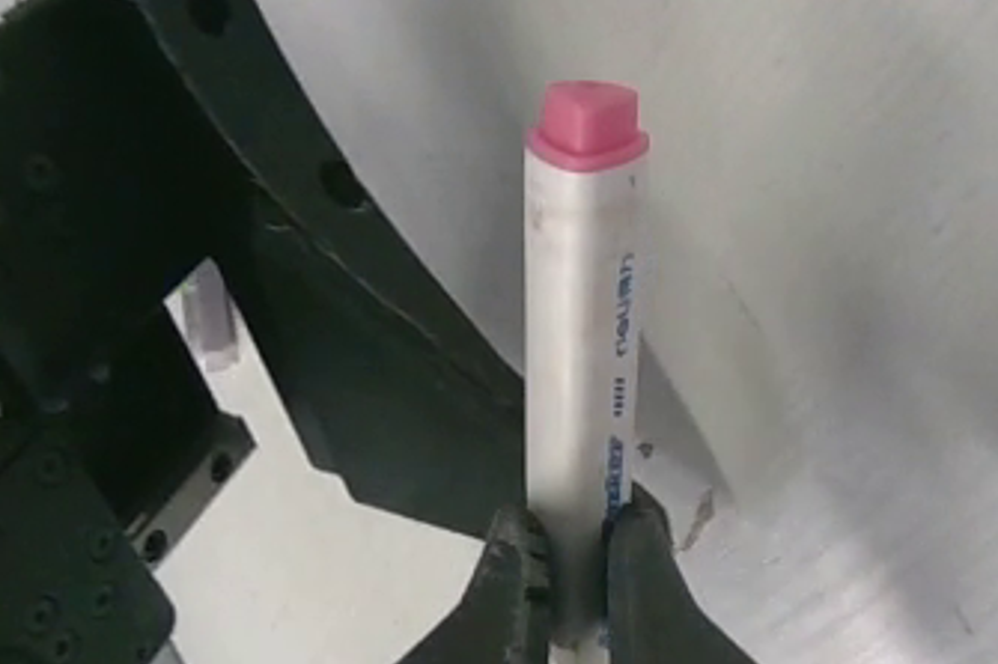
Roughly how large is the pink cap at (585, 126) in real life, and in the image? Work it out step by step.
True span ≈ 1.0 cm
Opposite edges: (537, 126), (639, 126)
Span in the image = 639 - 537 = 102 px
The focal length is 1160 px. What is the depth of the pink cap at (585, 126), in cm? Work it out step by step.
Distance from the camera = focal length · true span / span in the image = 1160 · 1.0 / 102 = 11.4 cm
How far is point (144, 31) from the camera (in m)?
0.16
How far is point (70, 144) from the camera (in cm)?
16.6
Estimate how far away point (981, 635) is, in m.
0.17
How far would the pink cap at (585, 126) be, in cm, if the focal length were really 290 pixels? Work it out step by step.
Distance from the camera = focal length · true span / span in the image = 290 · 1.0 / 102 = 2.8 cm
